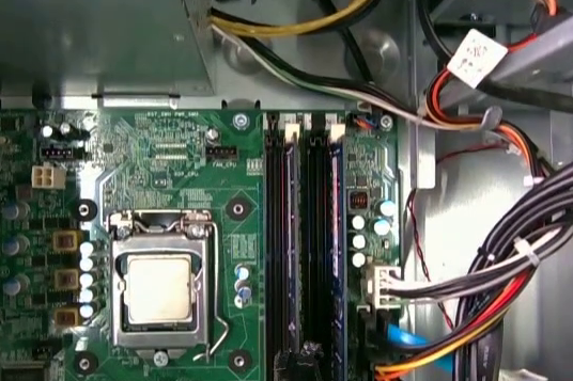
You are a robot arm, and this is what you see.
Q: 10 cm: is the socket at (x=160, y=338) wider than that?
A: no
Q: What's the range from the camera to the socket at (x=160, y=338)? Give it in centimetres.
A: about 20.2 cm
